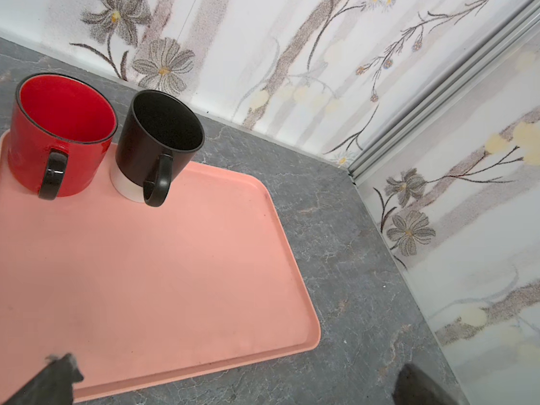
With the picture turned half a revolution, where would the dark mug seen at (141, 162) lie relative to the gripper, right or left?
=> right
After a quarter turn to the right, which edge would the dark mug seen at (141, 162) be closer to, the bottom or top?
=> top
